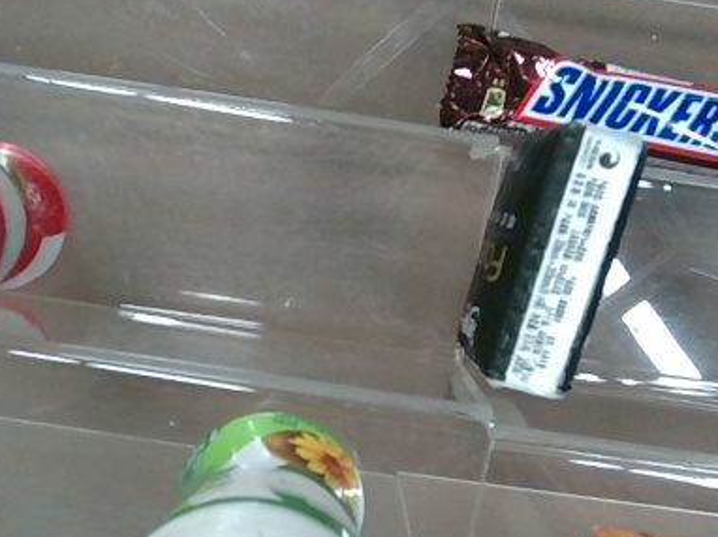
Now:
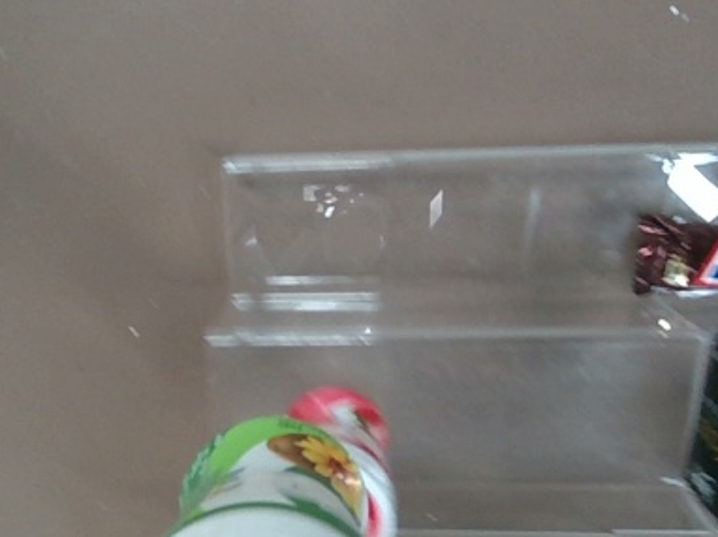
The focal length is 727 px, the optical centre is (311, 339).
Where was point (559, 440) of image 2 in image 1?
[328, 312]
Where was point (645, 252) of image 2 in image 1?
[463, 74]
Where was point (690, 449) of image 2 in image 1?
[468, 292]
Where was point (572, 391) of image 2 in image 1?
[352, 248]
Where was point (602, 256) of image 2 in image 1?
[417, 96]
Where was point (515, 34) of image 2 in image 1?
out of view
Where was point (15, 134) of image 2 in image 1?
out of view
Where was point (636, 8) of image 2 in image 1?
out of view
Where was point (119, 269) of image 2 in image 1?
out of view
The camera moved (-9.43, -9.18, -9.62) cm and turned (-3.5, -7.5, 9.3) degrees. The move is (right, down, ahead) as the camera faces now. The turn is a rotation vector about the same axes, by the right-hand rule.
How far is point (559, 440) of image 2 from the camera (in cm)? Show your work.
Match in image 1: (328, 312)
Lens distortion: small
Corrected for the turn = (328, 312) rotated by (3.5, 7.5, -9.3) degrees = (416, 257)
Disparity in y = 257 - 440 = -183 px
Pixels from centre = 257 - 339 = -82 px
Depth = (focal length * move down - pixels from centre * move ahead) / disparity = (727 * (-9.18) - (-82) * (-9.62)) / (-183) = (-6673.86 - 788.84) / (-183) = -7462.7 / (-183) = 40.8 cm
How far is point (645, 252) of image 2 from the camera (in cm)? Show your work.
Match in image 1: (463, 74)
Lens distortion: small
Corrected for the turn = (463, 74) rotated by (3.5, 7.5, -9.3) degrees = (519, -18)
Disparity in y = -18 - 252 = -270 px
Pixels from centre = -18 - 339 = -357 px
Depth = (focal length * move down - pixels from centre * move ahead) / disparity = (727 * (-9.18) - (-357) * (-9.62)) / (-270) = (-6673.86 - 3434.34) / (-270) = -10108.2 / (-270) = 37.4 cm
